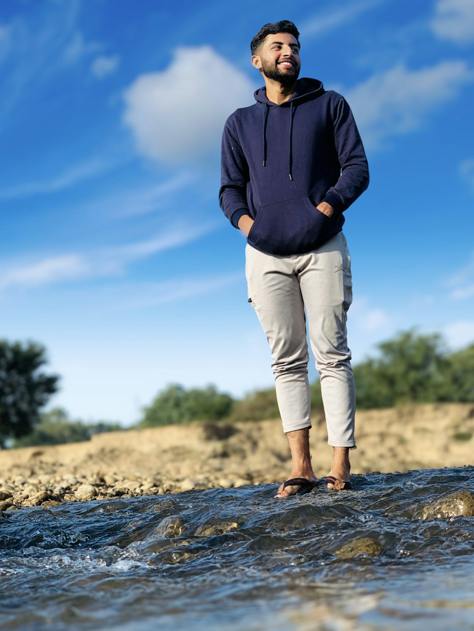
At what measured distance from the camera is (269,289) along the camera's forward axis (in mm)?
3665

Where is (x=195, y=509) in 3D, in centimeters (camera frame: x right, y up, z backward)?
(-22, -105, -333)

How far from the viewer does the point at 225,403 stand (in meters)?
34.9

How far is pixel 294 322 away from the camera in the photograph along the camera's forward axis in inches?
145

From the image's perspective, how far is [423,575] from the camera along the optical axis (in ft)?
6.42

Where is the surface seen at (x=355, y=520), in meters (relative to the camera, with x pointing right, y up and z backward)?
(0.53, -0.92, -2.77)

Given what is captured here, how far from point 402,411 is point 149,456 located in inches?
380

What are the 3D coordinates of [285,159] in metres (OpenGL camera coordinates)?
(0.29, 0.93, -3.65)

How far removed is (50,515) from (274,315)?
1957mm

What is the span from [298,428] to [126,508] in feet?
4.09

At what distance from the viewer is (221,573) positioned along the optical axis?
217 cm

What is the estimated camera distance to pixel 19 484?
6.14 m

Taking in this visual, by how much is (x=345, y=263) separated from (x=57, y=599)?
7.78 ft

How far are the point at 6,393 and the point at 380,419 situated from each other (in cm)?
1865

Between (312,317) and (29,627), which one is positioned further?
(312,317)

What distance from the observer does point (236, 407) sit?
38.4 m

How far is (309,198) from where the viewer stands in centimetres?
358

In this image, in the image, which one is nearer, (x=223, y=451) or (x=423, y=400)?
(x=223, y=451)

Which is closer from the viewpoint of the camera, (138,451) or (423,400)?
(138,451)

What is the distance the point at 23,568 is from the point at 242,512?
1.09m

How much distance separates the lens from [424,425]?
21004 millimetres

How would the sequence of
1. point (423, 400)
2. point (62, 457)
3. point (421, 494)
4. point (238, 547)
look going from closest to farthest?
point (238, 547), point (421, 494), point (62, 457), point (423, 400)

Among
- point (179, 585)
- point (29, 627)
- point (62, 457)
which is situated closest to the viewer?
point (29, 627)
